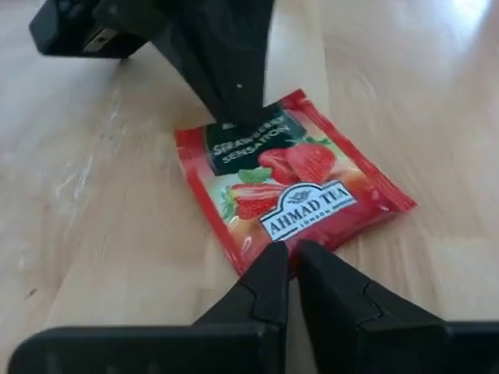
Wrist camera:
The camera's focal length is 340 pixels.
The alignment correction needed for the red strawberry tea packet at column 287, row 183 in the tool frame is 1 millimeter left and 20 millimeters up.
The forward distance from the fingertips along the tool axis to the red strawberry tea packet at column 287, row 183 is 7 millimeters.
